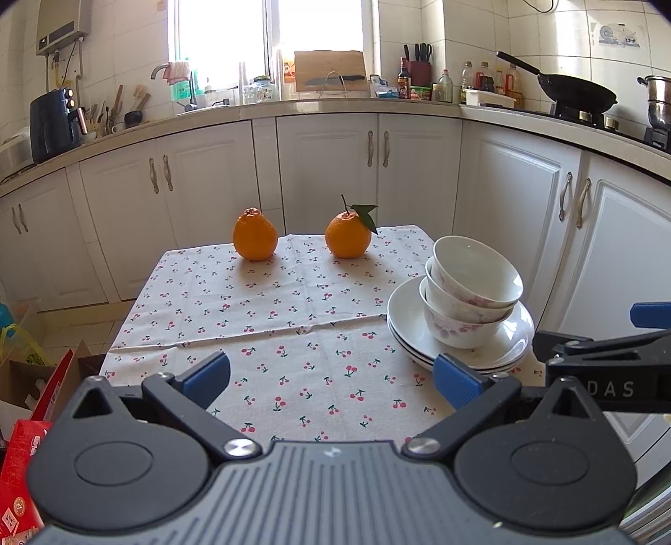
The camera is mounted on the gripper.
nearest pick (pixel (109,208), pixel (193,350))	Pixel (193,350).
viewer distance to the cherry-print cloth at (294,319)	42 cm.
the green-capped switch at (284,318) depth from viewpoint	Can't see any green-capped switch.
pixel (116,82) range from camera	109 cm.
